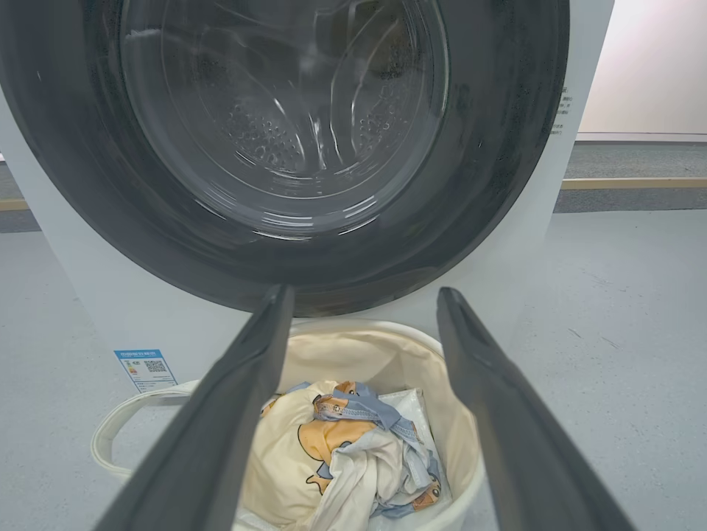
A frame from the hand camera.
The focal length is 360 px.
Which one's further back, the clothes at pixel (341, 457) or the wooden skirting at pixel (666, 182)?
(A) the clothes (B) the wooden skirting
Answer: (B)
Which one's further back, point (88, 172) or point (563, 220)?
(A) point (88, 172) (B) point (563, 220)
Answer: (B)
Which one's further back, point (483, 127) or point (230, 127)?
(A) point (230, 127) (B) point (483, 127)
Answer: (A)
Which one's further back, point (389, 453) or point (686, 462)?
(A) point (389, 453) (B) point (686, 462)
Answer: (B)
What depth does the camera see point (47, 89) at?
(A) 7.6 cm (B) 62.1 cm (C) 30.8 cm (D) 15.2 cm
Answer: (C)
